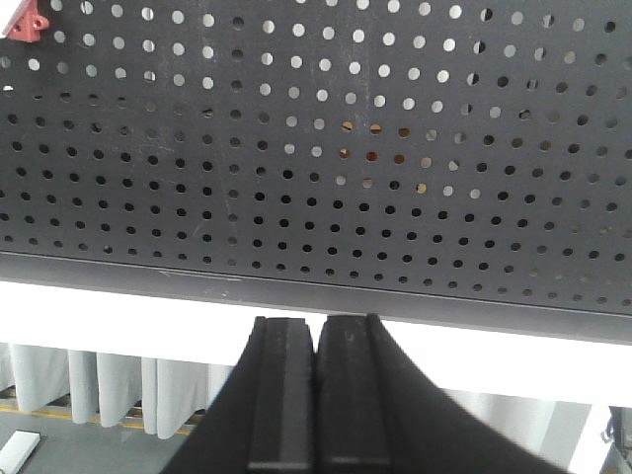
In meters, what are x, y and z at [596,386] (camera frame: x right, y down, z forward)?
(0.179, 0.105, 0.314)

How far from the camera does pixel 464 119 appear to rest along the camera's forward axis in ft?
0.906

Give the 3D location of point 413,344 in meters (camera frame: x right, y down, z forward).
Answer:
(0.064, 0.080, 0.319)

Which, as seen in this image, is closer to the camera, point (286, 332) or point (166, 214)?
point (286, 332)

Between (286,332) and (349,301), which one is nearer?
(286,332)

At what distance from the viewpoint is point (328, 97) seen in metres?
0.275

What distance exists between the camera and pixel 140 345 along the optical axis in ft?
1.028

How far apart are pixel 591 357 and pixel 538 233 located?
0.092 meters

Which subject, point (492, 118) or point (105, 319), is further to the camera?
point (105, 319)

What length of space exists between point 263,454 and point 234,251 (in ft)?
0.816

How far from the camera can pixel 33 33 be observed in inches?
10.18

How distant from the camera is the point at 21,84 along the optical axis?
27.9 cm

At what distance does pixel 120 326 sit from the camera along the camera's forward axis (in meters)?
0.315

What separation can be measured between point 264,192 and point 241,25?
0.310 ft

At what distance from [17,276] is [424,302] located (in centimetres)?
27.2

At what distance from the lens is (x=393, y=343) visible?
3.92 inches

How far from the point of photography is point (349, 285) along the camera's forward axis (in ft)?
1.066

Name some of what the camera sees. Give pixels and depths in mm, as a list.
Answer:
- red switch [25, 23]: 255 mm
